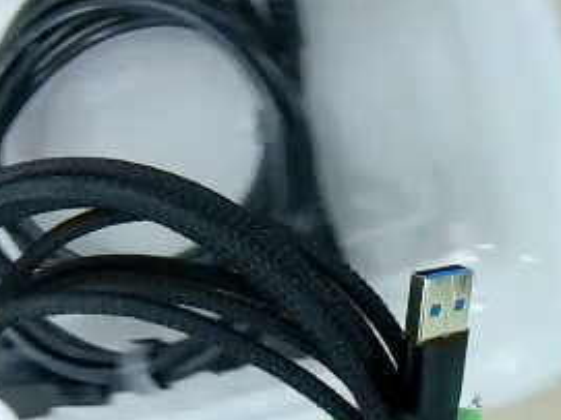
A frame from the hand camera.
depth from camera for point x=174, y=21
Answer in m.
About 0.294 meters from the camera.
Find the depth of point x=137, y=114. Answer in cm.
I'd estimate 32.3 centimeters.
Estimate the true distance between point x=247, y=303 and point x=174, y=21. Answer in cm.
My estimate is 18.4 centimeters.
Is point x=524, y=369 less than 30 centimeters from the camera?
Yes
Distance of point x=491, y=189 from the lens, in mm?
Depth: 295 millimeters.
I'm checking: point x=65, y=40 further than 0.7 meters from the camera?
No
